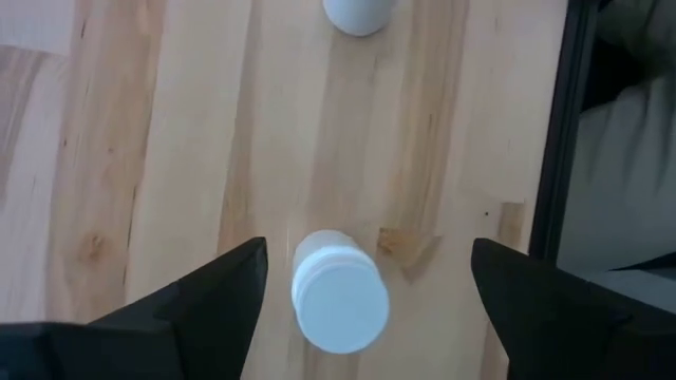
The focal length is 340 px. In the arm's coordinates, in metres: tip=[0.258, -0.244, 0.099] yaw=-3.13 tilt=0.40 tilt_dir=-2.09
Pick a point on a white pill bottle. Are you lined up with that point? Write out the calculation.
White pill bottle: at (339, 291)
Spot straight below the gripper: (328, 227)
Gap right in the picture ≈ -0.005 m (measured in the arm's xy plane; from this camera angle, the point appears right of the landing spot)
Gap up in the picture ≈ -0.020 m
Picture right, in the arm's axes = (cos(yaw), sin(yaw)) = (cos(-3.13), sin(-3.13)) = (-1.000, -0.012)
Picture up, in the arm's axes = (-sin(yaw), cos(yaw)) = (0.012, -1.000)
Move = gap right × picture right + gap up × picture up = -0.005 × (-1.000, -0.012) + (-0.020) × (0.012, -1.000) = (0.005, 0.020) m
Target = tip + move = (0.258, -0.244) + (0.005, 0.020) = (0.263, -0.224) m
Length of the move = √(0.005² + 0.020²) = 0.021 m
Lined up (within 0.02 m)? 0.021 ≥ 0.02, so no
